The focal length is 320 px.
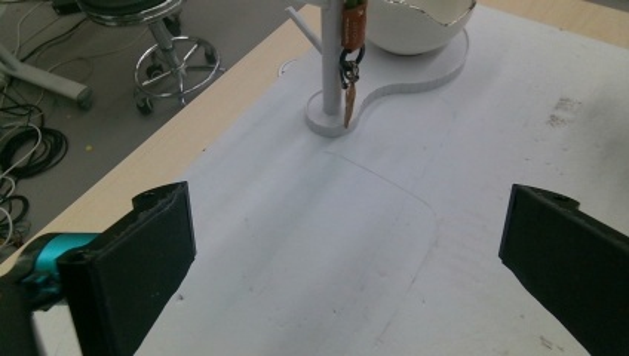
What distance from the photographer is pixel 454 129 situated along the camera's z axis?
0.337 metres

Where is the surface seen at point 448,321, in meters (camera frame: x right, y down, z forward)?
(0.103, 0.109, 0.242)

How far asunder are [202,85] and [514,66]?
98.8 cm

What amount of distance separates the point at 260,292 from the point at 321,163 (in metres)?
0.134

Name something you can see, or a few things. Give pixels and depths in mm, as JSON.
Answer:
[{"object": "small keychain", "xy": [352, 67], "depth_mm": 274}, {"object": "white post", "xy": [331, 67], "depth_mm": 285}]

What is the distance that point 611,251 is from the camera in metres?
0.063

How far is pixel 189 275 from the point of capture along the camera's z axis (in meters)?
0.270

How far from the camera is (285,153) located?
13.02 inches

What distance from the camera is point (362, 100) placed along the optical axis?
347 millimetres

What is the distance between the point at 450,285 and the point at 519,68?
28.6cm

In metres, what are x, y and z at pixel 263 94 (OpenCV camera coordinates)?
(-0.058, -0.097, 0.376)

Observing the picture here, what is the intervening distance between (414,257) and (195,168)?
22.6 cm

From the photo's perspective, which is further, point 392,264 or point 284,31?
point 284,31

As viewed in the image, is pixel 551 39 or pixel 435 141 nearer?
pixel 435 141

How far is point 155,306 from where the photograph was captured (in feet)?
0.234

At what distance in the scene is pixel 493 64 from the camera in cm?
38.8

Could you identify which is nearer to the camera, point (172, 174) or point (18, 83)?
point (172, 174)

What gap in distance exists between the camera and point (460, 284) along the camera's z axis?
10.07 inches
